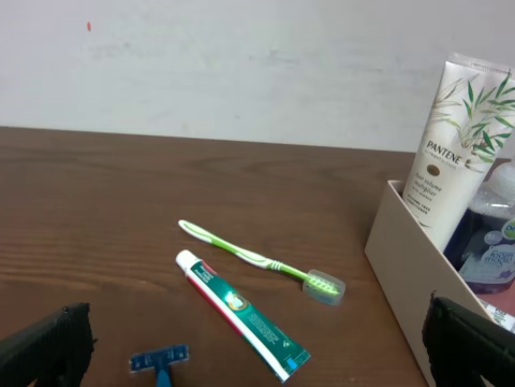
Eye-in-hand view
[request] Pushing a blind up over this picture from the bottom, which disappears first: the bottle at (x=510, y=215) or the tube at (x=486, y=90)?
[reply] the bottle
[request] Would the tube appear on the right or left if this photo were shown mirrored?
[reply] left
